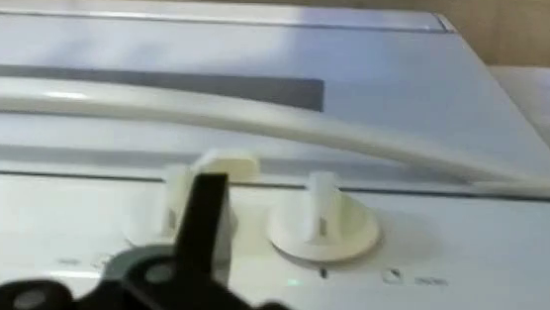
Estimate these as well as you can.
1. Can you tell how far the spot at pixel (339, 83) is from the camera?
70 centimetres
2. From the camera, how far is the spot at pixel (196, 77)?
70 centimetres
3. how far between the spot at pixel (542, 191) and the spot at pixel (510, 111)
19 centimetres
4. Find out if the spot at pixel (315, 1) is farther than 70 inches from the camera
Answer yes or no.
No
